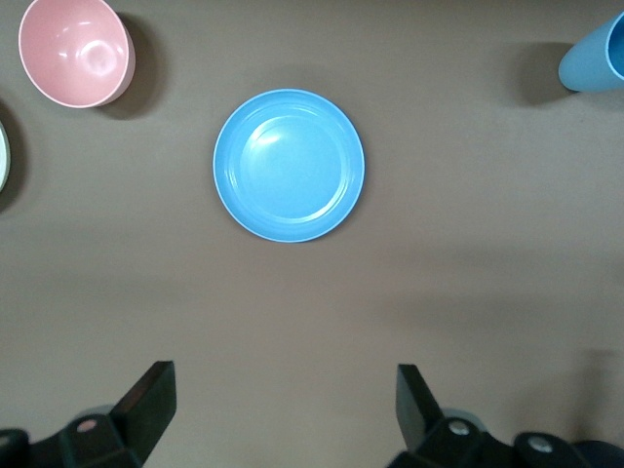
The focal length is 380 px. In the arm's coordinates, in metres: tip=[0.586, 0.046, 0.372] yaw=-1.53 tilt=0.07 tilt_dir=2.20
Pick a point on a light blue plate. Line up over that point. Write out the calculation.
Light blue plate: pixel (289, 165)
Where the gripper would land: (319, 239)
Offset right in the image ≈ -0.040 m
Offset up in the image ≈ 0.100 m
Image right, in the arm's axes = (cos(yaw), sin(yaw)) = (cos(-1.53), sin(-1.53)) = (0.041, -0.999)
Image up, in the arm's axes = (-sin(yaw), cos(yaw)) = (0.999, 0.041)
Move = offset right · image right + offset up · image up = -0.040 · (0.041, -0.999) + 0.100 · (0.999, 0.041) = (0.098, 0.044) m
Goal = tip + move = (0.586, 0.046) + (0.098, 0.044) = (0.684, 0.090) m
Distance to move = √(0.098² + 0.044²) = 0.107 m
Lined up already (within 0.02 m)? 0.107 ≥ 0.02, so no
